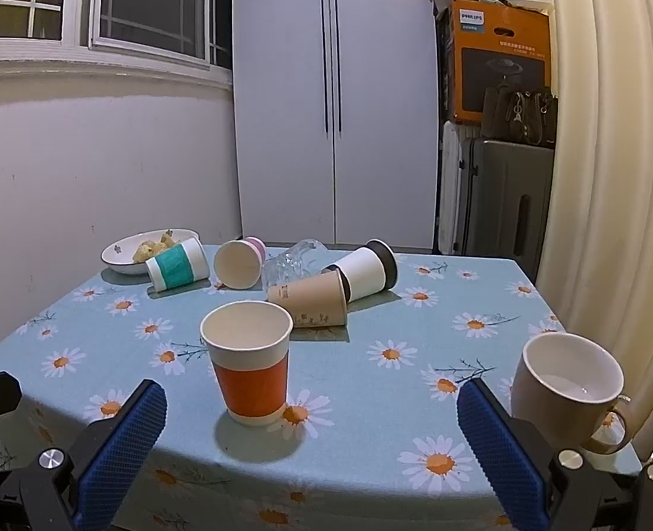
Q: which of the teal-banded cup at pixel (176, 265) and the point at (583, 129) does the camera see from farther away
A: My answer is the point at (583, 129).
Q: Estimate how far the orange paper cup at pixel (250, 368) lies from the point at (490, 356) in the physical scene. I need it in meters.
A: The distance is about 0.272 m.
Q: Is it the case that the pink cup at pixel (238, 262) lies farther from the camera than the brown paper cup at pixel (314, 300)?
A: yes
